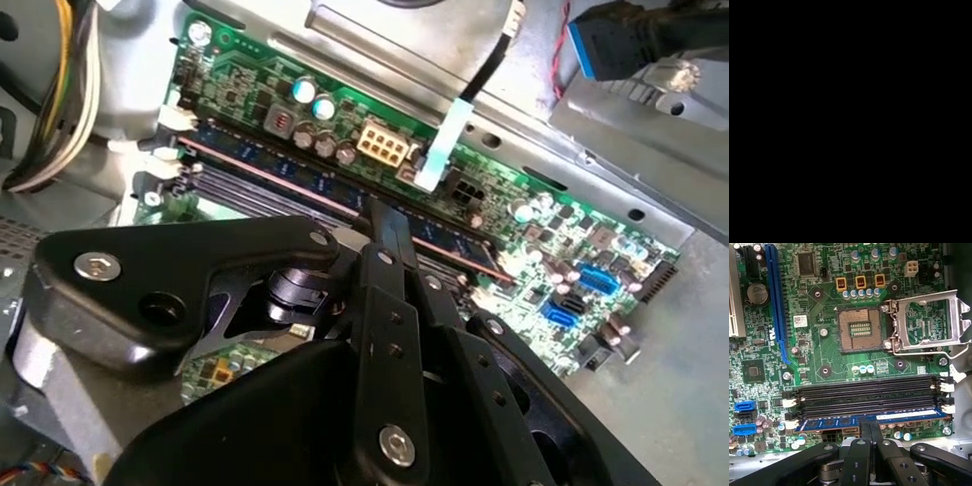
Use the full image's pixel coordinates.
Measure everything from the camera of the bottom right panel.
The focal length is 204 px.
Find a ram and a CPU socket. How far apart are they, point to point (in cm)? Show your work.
Ram: at (843, 423), depth ≈ 18.5 cm
CPU socket: at (859, 329), depth ≈ 20.0 cm
Offset across the image ≈ 8.9 cm
Depth offset = 20.0 - 18.5 = 1.5 cm
Total distance = √(offset across the image² + depth offset²) = √(8.9² + 1.5²) = 9.0 cm
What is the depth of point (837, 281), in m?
0.19
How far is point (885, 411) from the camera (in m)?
0.20
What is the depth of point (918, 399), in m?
0.20
